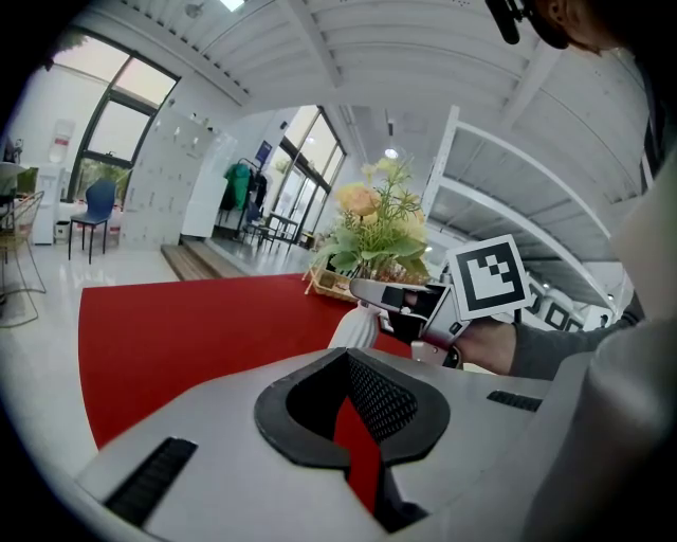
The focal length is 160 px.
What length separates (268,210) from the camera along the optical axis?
147.31 inches

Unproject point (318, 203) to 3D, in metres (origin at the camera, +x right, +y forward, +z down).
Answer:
(-0.821, 5.431, -2.359)

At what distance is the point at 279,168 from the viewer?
350.5cm

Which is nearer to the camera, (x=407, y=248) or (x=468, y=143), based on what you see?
(x=407, y=248)

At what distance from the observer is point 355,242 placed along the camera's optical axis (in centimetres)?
17.5

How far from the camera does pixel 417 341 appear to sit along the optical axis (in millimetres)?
157

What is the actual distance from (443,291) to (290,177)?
15.921 ft

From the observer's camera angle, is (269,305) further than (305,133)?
No

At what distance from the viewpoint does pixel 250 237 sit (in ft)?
10.383

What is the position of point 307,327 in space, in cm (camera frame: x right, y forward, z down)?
(-7.4, 32.8, 12.5)

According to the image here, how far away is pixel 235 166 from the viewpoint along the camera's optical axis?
2207 millimetres

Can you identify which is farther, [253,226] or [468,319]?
[253,226]

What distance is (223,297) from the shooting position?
29.1 cm

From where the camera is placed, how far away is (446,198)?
0.741 m

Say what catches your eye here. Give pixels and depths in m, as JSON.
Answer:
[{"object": "vase", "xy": [353, 328], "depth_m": 0.209}]

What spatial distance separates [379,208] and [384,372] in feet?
0.482

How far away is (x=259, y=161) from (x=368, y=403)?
3.815 metres

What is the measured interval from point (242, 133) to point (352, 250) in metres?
3.517
